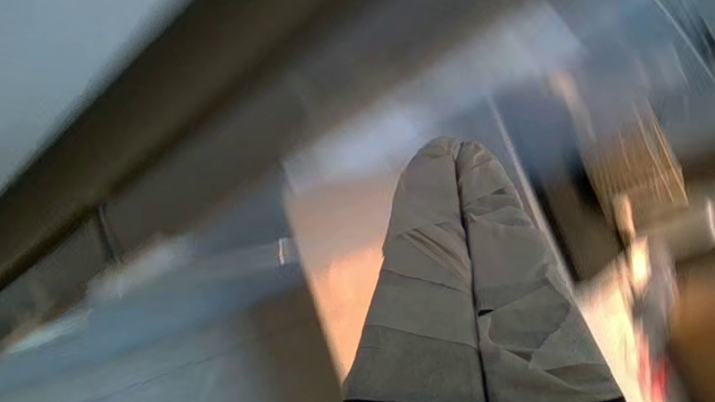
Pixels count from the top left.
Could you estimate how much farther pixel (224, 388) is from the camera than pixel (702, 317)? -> Approximately 28.8 cm.
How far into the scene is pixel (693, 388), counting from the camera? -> Somewhere near 105.8 cm.
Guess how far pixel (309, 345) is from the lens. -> 154.5 cm.
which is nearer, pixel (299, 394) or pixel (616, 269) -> It looks like pixel (616, 269) is nearer.
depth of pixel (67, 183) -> The camera is 36.0 cm from pixel (67, 183).
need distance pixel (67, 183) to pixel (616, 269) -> Estimated: 97.7 cm.
